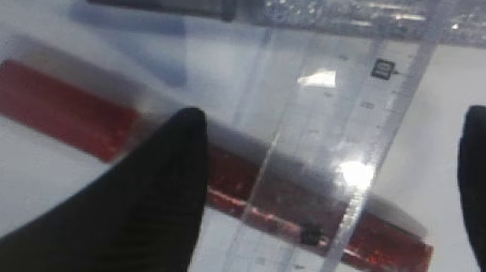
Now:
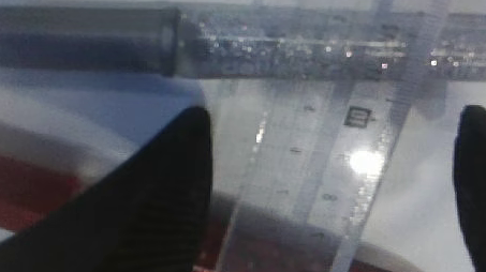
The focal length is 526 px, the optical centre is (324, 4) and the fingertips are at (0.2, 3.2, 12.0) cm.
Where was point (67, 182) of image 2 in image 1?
[127, 113]
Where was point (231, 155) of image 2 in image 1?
[270, 96]
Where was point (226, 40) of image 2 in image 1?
out of view
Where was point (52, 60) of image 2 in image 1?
out of view
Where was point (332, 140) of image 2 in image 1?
[358, 88]
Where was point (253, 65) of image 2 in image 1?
[299, 16]
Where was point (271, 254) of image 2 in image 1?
[295, 194]
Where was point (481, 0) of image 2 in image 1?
out of view
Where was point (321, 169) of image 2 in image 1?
[347, 114]
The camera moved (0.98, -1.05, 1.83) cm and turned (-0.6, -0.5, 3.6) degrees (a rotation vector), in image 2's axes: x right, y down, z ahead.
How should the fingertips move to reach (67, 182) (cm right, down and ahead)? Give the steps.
Match in image 1: (127, 113)
Lens distortion: small
Without the rotation = (127, 113) rotated by (0.6, 0.5, -3.6) degrees = (140, 119)
Parallax in x = 140 - 67 = 73 px
Pixels from centre = 140 - 324 = -184 px
Depth = (focal length * move right - pixels from centre * move ahead) / parallax = (526 * 0.98 - (-184) * 1.83) / 73 = (515.48 - (-336.72)) / 73 = 852.2 / 73 = 11.7 cm
Right of the camera = (x - centre x) * depth / focal length = (67 - 324) * 11.7 / 526 = -5.7 cm
Down from the camera = (y - centre y) * depth / focal length = (182 - 4) * 11.7 / 526 = 4.0 cm
From the fingertips = (right, down, depth) - fingertips = (-5.7, 4.0, 11.7) - (0.2, 3.2, 12.0) = (-5.9, 0.8, -0.3) cm
If I closed now, would that point be between the fingertips? no
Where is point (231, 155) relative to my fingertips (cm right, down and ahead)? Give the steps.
Match in image 1: (270, 96)
Lens distortion: small
Without the rotation = (270, 96) rotated by (0.6, 0.5, -3.6) degrees = (280, 93)
Parallax in y = 93 - 155 = -62 px
Pixels from centre = 93 - 4 = 89 px
Depth = (focal length * move down - pixels from centre * move ahead) / parallax = (526 * (-1.05) - 89 * 1.83) / (-62) = (-552.3 - 162.87) / (-62) = -715.17 / (-62) = 11.5 cm
Right of the camera = (x - centre x) * depth / focal length = (231 - 324) * 11.5 / 526 = -2.0 cm
Down from the camera = (y - centre y) * depth / focal length = (155 - 4) * 11.5 / 526 = 3.3 cm
From the fingertips = (right, down, depth) - fingertips = (-2.0, 3.3, 11.5) - (0.2, 3.2, 12.0) = (-2.2, 0.1, -0.5) cm
If I closed now, would that point be between the fingertips? maybe
